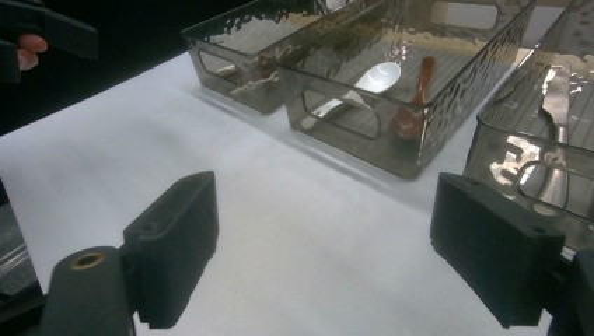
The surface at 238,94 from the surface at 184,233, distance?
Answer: approx. 0.332 meters
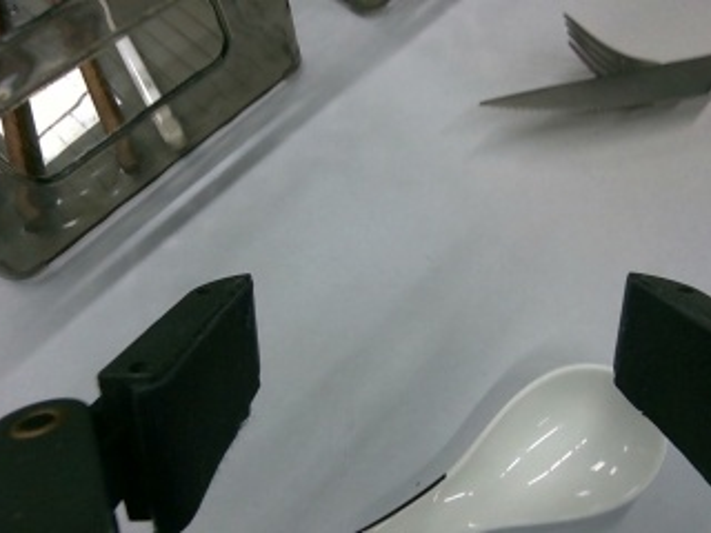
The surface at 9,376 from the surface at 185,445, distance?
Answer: approx. 0.146 meters
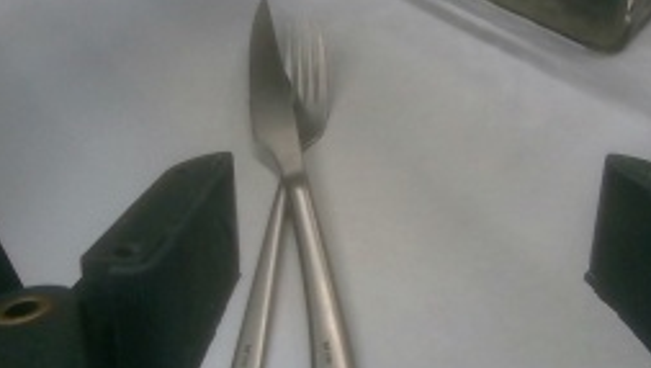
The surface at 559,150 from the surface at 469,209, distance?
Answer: approx. 0.047 meters
